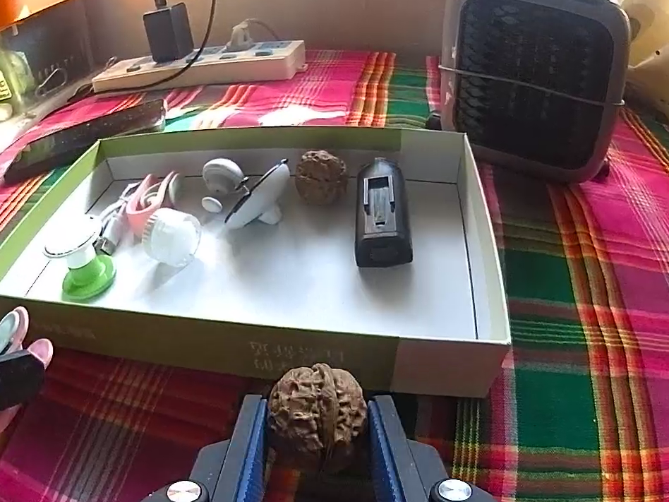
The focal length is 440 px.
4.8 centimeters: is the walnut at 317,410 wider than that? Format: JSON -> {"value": false}
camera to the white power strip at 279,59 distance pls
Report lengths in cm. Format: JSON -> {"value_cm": 38.7}
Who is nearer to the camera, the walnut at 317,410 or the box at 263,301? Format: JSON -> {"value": "walnut"}
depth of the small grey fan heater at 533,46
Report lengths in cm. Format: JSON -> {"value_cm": 19.4}
